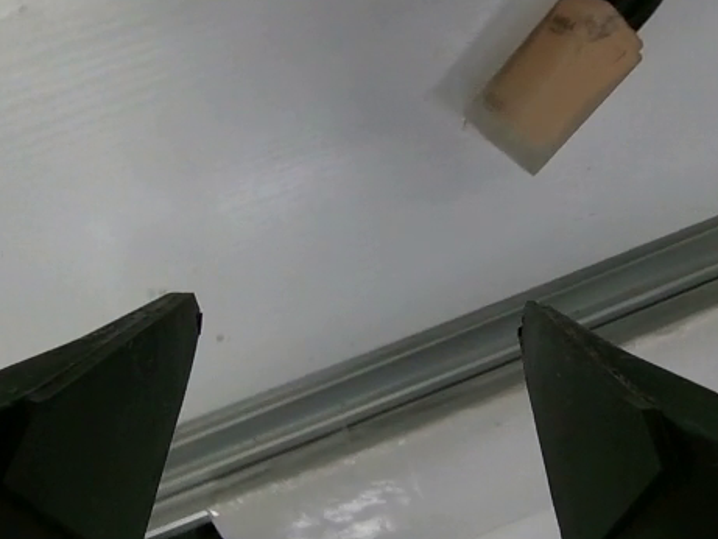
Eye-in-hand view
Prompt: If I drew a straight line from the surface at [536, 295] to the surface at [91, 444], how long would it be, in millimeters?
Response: 279mm

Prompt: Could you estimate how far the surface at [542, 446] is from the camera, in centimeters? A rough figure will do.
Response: 13cm

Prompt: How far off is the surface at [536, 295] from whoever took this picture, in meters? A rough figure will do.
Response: 0.34m

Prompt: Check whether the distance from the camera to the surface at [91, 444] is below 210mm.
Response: yes

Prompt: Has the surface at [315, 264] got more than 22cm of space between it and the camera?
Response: yes

